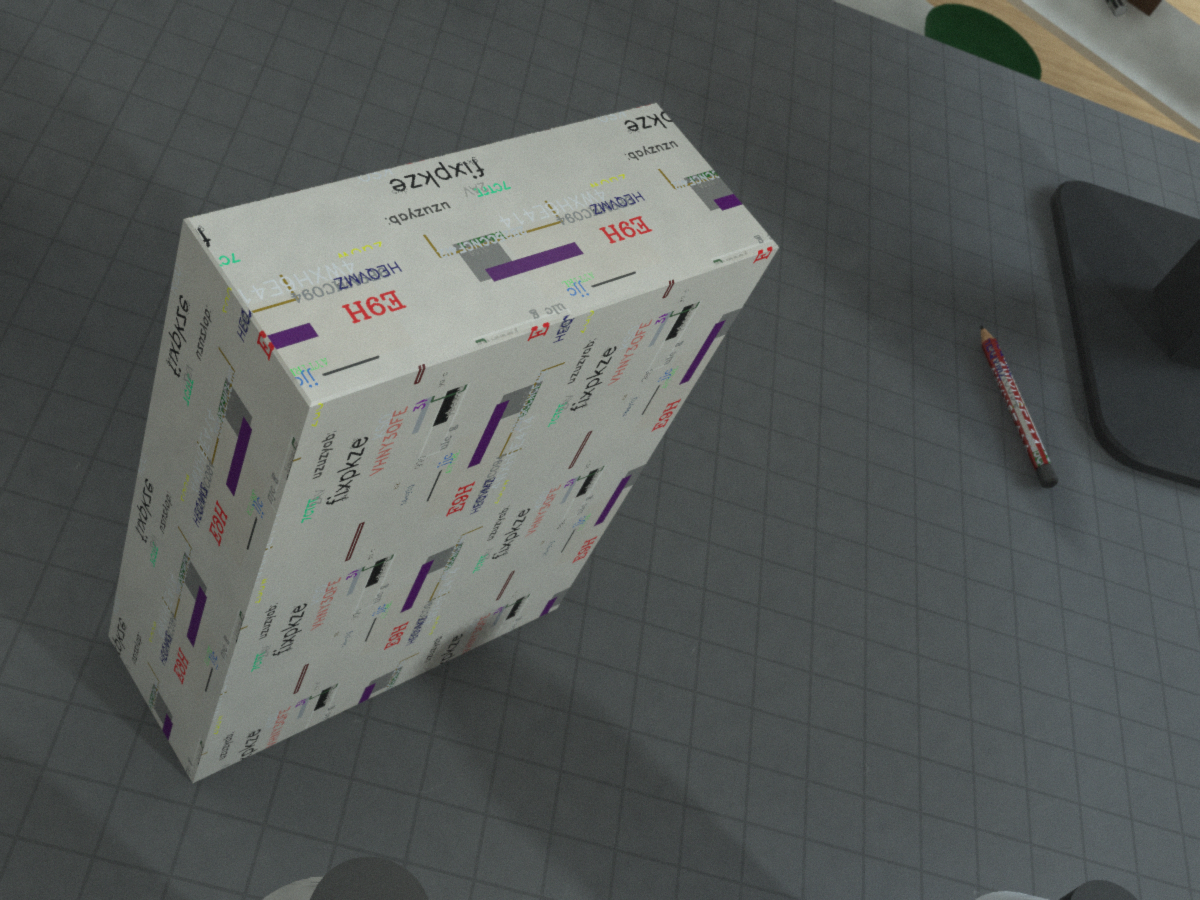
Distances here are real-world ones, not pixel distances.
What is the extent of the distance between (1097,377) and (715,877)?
385mm

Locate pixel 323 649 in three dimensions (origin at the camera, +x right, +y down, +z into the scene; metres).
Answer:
(-0.091, 0.066, 0.503)

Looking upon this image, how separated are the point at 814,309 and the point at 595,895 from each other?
349mm

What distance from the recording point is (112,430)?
605mm

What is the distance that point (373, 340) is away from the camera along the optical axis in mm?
386

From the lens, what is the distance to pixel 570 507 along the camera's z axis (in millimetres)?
537

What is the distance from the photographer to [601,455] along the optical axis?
51.4 centimetres

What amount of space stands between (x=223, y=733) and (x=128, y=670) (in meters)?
0.059

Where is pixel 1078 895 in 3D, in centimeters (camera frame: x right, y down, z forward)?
(14.0, 13.0, 44.5)

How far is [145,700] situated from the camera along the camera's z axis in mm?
543

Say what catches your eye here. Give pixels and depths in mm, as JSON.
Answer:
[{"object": "box", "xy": [410, 415], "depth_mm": 404}]

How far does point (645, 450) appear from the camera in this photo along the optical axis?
536 millimetres

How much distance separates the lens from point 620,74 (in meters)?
0.852

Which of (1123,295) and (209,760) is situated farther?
(1123,295)

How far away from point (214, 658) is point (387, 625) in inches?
2.63

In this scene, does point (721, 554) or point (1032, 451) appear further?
point (1032, 451)

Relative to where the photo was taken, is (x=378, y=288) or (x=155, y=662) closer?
(x=378, y=288)

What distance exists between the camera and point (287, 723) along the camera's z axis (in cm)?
54.0
